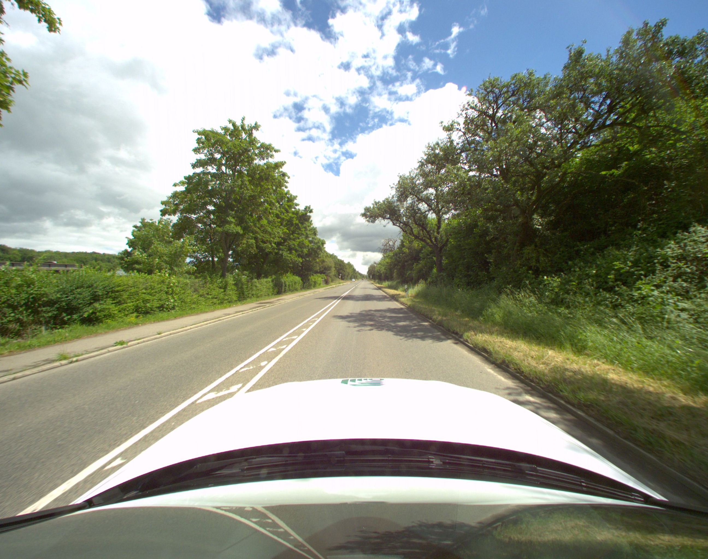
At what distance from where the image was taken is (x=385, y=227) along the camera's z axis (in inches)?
967

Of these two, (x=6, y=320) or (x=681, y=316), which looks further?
(x=6, y=320)

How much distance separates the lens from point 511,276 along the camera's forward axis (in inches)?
438

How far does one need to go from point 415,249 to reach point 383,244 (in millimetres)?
13826

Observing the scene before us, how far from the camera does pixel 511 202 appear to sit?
8.05 metres

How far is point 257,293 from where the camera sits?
81.7 ft

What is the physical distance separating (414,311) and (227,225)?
12462mm

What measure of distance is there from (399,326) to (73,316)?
11.3 meters

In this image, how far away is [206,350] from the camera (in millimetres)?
6177

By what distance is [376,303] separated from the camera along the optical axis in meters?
16.3

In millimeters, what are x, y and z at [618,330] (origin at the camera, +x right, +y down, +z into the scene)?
(5466, 1087, 5571)

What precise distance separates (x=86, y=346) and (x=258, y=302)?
44.3ft

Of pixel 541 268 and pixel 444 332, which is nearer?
pixel 444 332

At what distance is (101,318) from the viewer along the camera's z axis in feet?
33.4

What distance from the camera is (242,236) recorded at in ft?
68.7

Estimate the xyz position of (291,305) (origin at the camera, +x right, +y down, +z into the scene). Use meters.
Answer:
(-4.56, 1.81, 17.93)

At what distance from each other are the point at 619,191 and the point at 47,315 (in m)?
20.3

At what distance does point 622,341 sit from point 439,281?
15.2m

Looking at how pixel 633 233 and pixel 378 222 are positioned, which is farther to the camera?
pixel 378 222

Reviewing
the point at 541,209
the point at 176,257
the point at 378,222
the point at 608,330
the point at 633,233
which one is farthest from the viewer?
the point at 378,222

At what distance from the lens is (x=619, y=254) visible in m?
7.45

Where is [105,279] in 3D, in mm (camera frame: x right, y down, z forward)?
(-9879, 39, 10335)

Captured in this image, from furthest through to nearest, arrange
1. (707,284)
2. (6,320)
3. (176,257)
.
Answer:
1. (176,257)
2. (6,320)
3. (707,284)
